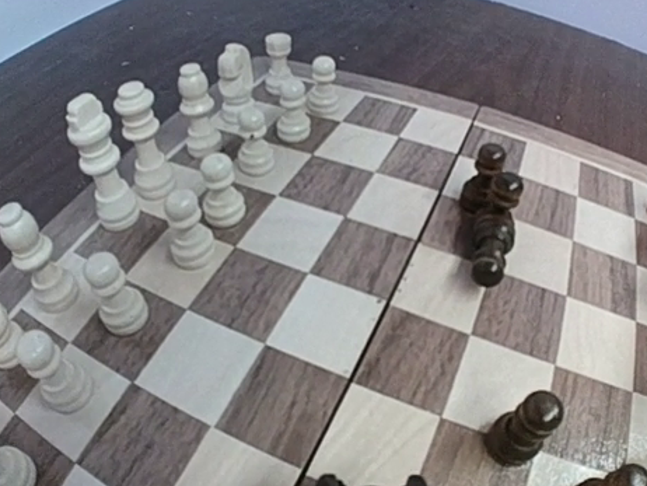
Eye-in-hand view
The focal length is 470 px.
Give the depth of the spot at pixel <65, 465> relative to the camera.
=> It's 11.2 cm away.
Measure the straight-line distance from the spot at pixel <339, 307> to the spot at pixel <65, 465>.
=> About 9.9 cm apart.
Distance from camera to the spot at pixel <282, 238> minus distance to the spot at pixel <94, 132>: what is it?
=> by 2.5 cm
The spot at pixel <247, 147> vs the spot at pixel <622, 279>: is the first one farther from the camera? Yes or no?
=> yes
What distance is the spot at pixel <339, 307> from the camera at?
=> Estimated at 15.0 cm.
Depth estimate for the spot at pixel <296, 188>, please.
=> About 19.1 cm from the camera.
